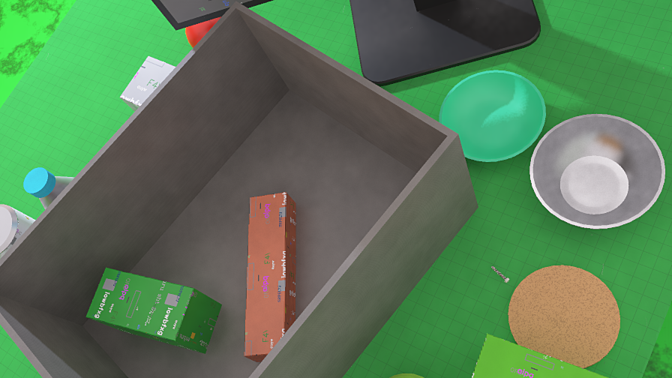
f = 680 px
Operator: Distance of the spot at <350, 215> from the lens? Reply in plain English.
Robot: The camera depth at the spot at <350, 215> is 781 millimeters.
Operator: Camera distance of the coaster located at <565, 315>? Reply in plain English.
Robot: Judging by eye, the coaster located at <565, 315> is 669 millimeters from the camera.
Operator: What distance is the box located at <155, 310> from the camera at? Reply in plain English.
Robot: The box located at <155, 310> sits 723 millimeters from the camera.
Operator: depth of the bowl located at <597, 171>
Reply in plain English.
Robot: Looking through the camera, the bowl located at <597, 171> is about 718 millimeters away.
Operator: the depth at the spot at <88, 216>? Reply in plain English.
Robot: The distance between the camera and the spot at <88, 216> comes out to 735 millimeters.
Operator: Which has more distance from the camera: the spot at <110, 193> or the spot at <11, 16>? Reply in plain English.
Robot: Of the spot at <11, 16> and the spot at <110, 193>, the one farther from the camera is the spot at <11, 16>.
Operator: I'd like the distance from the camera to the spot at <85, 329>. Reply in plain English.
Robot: The camera sees the spot at <85, 329> at a depth of 819 millimeters.
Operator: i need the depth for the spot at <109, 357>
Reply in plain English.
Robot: From the lens, the spot at <109, 357> is about 793 millimeters away.
